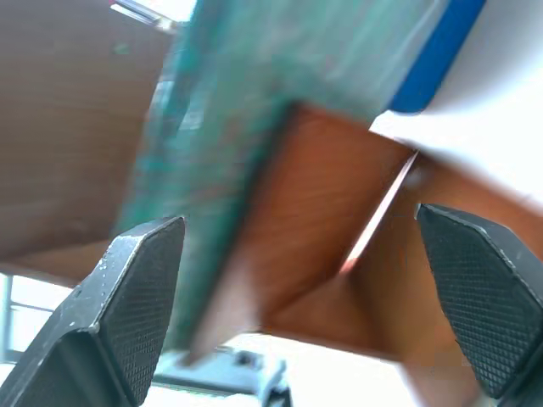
<question>From the camera, how far is the spot at (532,264)?</question>
<answer>It's 6.6 centimetres away.</answer>
<question>How far back from the lens is the spot at (165,266)?</question>
<answer>Its depth is about 8.5 centimetres.</answer>
<question>Which is more close to camera, the spot at (141,291) or the spot at (171,225)?</question>
<answer>The spot at (141,291), by the look of it.</answer>
<question>Depth to the spot at (437,232), please.</question>
<answer>Depth: 9.3 centimetres.</answer>
<question>How far away does the spot at (154,260) sit from the point where this was shot?</question>
<answer>Close to 7.8 centimetres.</answer>
<question>Work out how far the spot at (151,231) is from the camera's viewpoint.</question>
<answer>Roughly 8.1 centimetres.</answer>
<question>I want to know how far the spot at (532,264) is from the spot at (165,266).</question>
<answer>That's roughly 8.2 centimetres.</answer>
